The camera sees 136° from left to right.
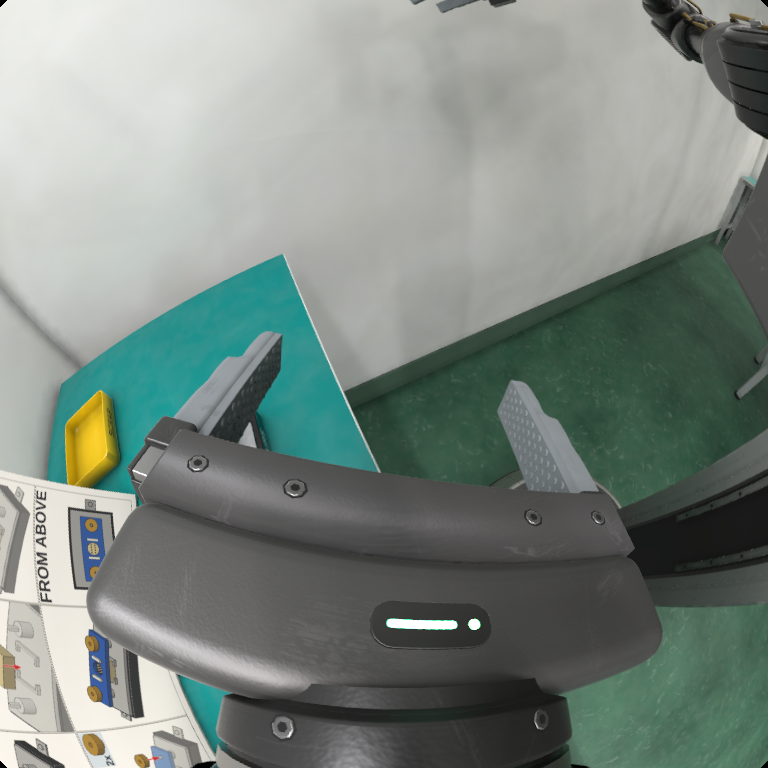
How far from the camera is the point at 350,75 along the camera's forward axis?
386 mm

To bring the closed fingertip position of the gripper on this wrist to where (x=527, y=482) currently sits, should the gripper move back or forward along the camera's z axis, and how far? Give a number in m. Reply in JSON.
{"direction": "back", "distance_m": 0.036}

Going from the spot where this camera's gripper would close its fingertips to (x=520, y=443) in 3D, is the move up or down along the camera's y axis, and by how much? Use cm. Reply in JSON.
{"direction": "down", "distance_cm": 3.0}

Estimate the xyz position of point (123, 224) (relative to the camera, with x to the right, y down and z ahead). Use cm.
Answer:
(-48.2, -29.5, 41.1)

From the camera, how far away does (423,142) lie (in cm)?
55.0

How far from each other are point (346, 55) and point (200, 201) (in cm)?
37.5

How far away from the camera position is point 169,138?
345mm

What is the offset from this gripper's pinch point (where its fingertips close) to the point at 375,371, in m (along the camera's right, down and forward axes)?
(-0.036, -0.039, 0.983)

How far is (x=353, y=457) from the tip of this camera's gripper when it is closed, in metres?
0.189

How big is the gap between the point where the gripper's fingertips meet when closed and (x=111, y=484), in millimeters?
450

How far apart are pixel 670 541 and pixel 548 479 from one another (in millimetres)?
516

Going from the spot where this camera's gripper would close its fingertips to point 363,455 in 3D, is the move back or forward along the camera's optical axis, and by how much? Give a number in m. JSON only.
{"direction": "forward", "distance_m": 0.168}

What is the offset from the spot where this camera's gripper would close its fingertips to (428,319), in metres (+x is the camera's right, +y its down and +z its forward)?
(0.139, -0.205, 0.881)

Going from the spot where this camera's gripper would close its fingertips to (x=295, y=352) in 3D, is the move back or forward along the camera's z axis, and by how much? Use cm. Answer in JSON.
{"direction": "forward", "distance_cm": 25.0}

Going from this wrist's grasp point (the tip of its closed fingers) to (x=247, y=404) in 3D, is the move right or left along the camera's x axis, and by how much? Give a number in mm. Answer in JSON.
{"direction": "left", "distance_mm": 56}

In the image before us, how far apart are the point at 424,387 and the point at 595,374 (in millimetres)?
755

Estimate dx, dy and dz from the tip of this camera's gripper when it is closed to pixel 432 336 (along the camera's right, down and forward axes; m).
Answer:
(0.163, -0.162, 0.965)

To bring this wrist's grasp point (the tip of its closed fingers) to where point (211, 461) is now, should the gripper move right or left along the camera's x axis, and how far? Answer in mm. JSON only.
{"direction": "left", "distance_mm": 41}

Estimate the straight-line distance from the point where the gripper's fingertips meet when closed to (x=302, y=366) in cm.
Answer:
26.0

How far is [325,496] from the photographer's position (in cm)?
5.8
